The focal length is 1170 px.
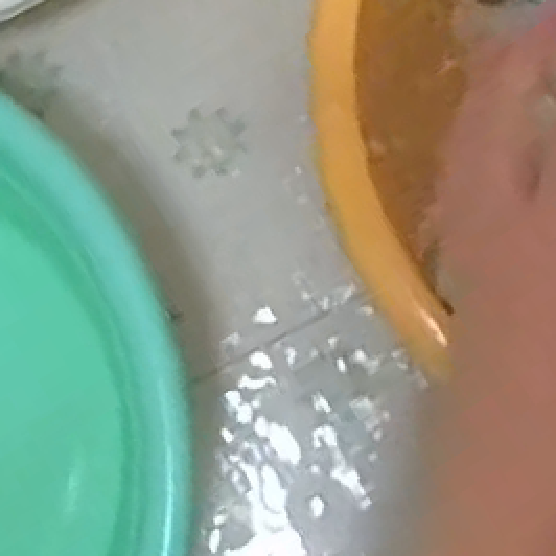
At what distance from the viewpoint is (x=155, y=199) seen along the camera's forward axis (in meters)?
0.641

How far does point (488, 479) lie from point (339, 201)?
17.5 cm

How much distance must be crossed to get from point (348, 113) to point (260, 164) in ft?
0.502

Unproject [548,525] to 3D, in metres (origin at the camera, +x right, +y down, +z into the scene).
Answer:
(0.078, 0.070, 0.349)

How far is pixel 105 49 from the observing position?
0.645m

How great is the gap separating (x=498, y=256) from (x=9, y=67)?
0.378 metres

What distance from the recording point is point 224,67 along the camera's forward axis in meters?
0.639

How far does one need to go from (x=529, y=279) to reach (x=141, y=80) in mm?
345

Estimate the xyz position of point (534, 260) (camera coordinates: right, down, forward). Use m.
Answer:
(0.077, -0.006, 0.356)

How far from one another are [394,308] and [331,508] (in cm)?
16.1

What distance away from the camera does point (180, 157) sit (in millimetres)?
640

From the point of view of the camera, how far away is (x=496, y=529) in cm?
34.6

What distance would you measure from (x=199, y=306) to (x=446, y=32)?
203 mm

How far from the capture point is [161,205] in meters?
0.640

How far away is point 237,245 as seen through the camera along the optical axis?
64.0 cm

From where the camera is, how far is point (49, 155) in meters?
0.490

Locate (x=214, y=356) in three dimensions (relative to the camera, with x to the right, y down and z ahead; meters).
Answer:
(-0.034, 0.041, 0.632)

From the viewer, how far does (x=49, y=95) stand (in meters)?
0.646
